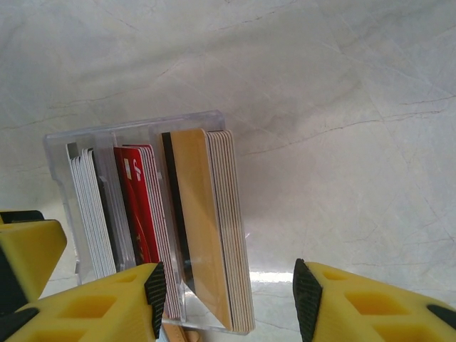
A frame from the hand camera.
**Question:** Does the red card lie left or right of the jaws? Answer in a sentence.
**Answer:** With respect to the fingers, the red card is located on the left.

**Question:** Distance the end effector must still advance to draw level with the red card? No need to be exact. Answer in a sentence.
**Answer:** The along-axis distance from the fingertips to the red card works out to 2 in.

